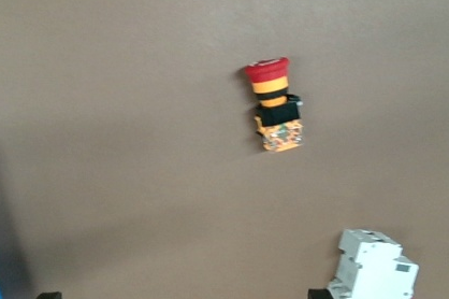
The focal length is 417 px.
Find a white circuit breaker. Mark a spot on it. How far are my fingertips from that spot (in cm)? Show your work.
Where the fingertips would meet: at (185, 298), depth ≈ 16.4 cm
White circuit breaker: at (375, 272), depth ≈ 38.7 cm
Forward = object depth - fingertip depth = 38.7 - 16.4 = 22.3 cm
Right of the fingertips ≈ 16.3 cm
Down from the fingertips ≈ 5.8 cm
Straight-line distance = √(forward² + right² + down²) = √(22.3² + 16.3² + 5.8²) = 28.2 cm
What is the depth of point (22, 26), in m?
0.335
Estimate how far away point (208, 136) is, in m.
0.375
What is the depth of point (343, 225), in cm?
41.3
